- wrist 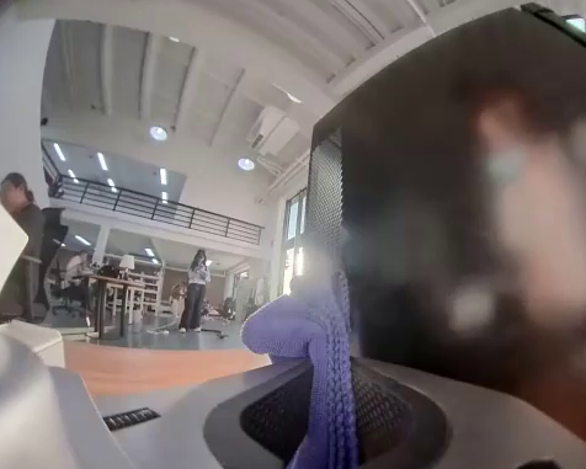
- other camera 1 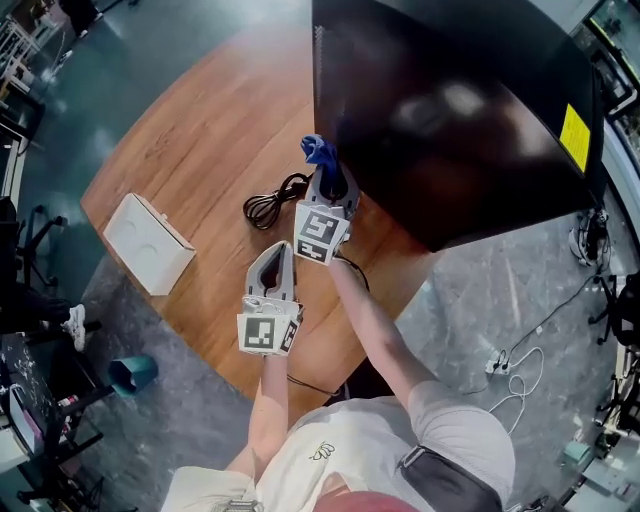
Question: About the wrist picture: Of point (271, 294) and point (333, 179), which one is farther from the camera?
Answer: point (271, 294)

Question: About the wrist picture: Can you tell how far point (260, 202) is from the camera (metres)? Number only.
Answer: 7.689

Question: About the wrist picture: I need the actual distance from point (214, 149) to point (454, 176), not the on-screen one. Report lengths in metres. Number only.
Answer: 7.937

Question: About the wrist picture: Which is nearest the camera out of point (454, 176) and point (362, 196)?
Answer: point (454, 176)

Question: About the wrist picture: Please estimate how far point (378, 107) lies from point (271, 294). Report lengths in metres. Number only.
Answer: 6.602

